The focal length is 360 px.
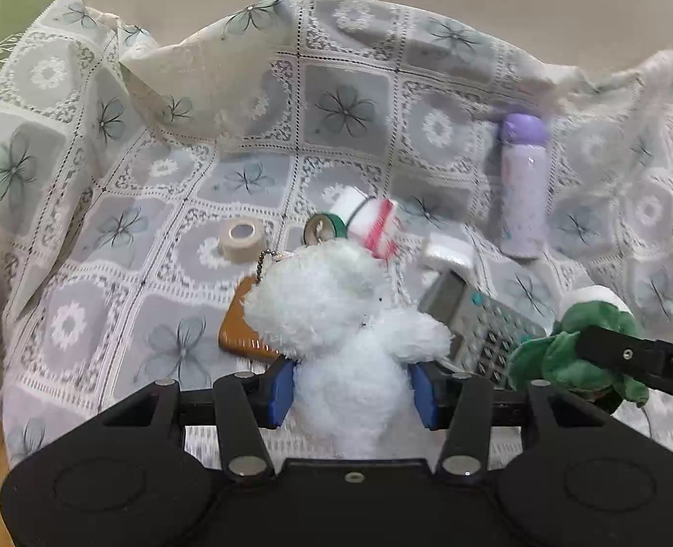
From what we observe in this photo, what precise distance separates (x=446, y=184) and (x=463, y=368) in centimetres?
24.9

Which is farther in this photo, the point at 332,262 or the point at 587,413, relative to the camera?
the point at 332,262

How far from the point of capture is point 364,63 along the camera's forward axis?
1.232ft

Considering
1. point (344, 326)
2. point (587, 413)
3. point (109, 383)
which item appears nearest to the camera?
point (587, 413)

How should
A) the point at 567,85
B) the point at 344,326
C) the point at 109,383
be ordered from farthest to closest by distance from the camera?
the point at 567,85 → the point at 109,383 → the point at 344,326

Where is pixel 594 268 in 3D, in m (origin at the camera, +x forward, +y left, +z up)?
(0.426, -0.369, 0.008)

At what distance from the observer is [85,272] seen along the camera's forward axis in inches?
12.12

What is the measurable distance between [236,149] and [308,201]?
134 mm

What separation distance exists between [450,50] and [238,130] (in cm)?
29.4

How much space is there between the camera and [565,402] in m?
0.078

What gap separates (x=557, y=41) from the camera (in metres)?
0.348

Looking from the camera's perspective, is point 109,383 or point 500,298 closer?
point 109,383

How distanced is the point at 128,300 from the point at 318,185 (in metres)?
0.289

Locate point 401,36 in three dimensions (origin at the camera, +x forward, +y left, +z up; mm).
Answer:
(354, -72, 277)

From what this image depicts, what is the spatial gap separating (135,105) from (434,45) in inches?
15.35

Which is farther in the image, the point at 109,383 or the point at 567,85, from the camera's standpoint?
the point at 567,85

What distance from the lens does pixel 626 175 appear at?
16.02 inches

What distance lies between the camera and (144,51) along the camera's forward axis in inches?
13.66

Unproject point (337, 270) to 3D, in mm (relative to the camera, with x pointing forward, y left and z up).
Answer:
(133, 0, 1)

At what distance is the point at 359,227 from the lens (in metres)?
0.384

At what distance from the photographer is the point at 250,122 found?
0.446 metres

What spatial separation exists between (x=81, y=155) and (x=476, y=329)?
46.0 centimetres

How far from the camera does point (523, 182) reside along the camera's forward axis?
0.412m
